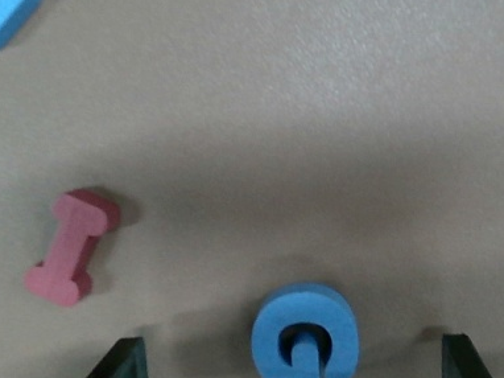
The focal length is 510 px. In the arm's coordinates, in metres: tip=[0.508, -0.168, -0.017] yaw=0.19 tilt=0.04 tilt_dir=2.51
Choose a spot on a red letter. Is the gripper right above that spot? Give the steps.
Red letter: pixel (71, 247)
Going straight down, the gripper lands at: (295, 344)
Offset right in the picture ≈ -0.061 m
Offset up in the picture ≈ 0.036 m
Picture right, in the arm's axes = (cos(yaw), sin(yaw)) = (cos(0.19), sin(0.19)) = (0.982, 0.189)
Picture up, in the arm's axes = (-sin(yaw), cos(yaw)) = (-0.189, 0.982)
Move = offset right · picture right + offset up · picture up = -0.061 · (0.982, 0.189) + 0.036 · (-0.189, 0.982) = (-0.067, 0.024) m
Target = tip + move = (0.508, -0.168) + (-0.067, 0.024) = (0.441, -0.144) m
Distance to move = √((-0.067)² + 0.024²) = 0.071 m
Lined up (within 0.02 m)? 0.071 ≥ 0.02, so no
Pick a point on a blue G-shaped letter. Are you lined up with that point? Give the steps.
Blue G-shaped letter: pixel (304, 337)
Going straight down, the gripper lands at: (295, 344)
Offset right in the picture ≈ 0.004 m
Offset up in the picture ≈ 0.007 m
Picture right, in the arm's axes = (cos(yaw), sin(yaw)) = (cos(0.19), sin(0.19)) = (0.982, 0.189)
Picture up, in the arm's axes = (-sin(yaw), cos(yaw)) = (-0.189, 0.982)
Move = offset right · picture right + offset up · picture up = 0.004 · (0.982, 0.189) + 0.007 · (-0.189, 0.982) = (0.003, 0.008) m
Target = tip + move = (0.508, -0.168) + (0.003, 0.008) = (0.511, -0.160) m
Distance to move = √(0.003² + 0.008²) = 0.009 m
Lined up (within 0.02 m)? 0.009 < 0.02, so yes
